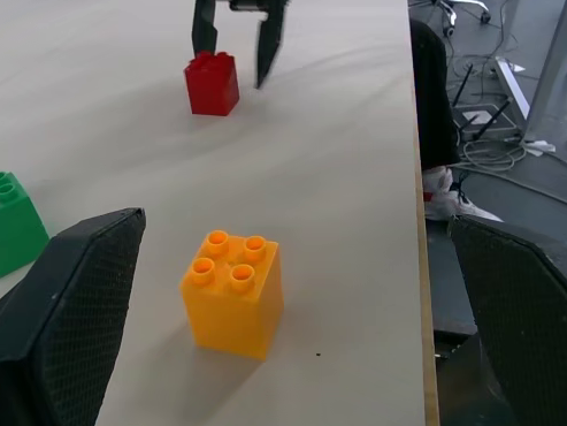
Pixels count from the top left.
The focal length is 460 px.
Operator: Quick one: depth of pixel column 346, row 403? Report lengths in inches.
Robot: 6.9
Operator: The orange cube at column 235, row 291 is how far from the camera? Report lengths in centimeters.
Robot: 17.3
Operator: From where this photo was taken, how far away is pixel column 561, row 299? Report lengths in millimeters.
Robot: 69
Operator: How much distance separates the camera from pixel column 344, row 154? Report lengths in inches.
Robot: 12.3
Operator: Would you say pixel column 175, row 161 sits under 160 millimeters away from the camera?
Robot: No
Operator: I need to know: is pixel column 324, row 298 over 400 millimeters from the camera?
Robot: No
